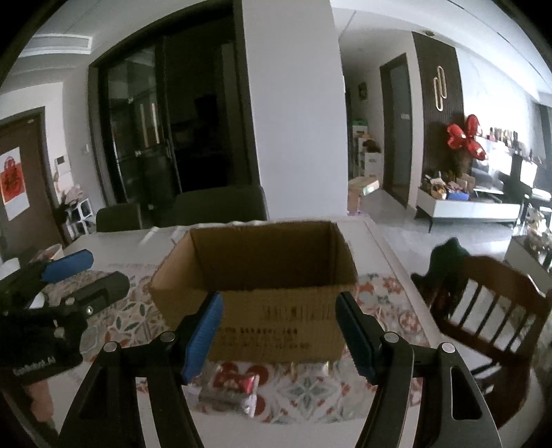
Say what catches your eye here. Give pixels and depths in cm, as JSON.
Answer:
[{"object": "open brown cardboard box", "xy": [276, 324], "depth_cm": 21.1}, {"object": "red-and-white crinkly snack packet", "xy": [233, 387], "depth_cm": 22.1}, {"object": "patterned floral desk mat", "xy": [386, 303], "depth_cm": 33.8}]

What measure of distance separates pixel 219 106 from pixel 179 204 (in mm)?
1030

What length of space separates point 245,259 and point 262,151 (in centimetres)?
112.4

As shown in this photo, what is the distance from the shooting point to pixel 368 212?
8.037 feet

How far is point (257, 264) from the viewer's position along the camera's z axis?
0.345 metres

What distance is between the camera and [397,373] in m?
0.053

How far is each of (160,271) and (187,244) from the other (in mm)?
86

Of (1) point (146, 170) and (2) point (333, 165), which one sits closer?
(2) point (333, 165)

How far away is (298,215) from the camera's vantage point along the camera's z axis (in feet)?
4.940

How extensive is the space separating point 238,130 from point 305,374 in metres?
1.486

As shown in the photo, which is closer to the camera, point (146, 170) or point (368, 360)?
point (368, 360)

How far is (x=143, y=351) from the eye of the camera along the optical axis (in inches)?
2.55

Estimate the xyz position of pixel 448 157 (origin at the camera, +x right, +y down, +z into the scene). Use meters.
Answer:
(1.970, -0.933, 1.764)

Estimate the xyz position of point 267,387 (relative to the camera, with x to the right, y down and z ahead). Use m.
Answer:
(-0.016, 0.201, 0.233)

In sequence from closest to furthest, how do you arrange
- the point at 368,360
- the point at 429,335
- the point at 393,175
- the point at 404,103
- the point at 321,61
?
the point at 368,360, the point at 429,335, the point at 321,61, the point at 404,103, the point at 393,175

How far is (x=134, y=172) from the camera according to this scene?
152.1 centimetres

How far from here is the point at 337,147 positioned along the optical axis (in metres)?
1.254

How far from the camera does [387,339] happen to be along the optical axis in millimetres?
69
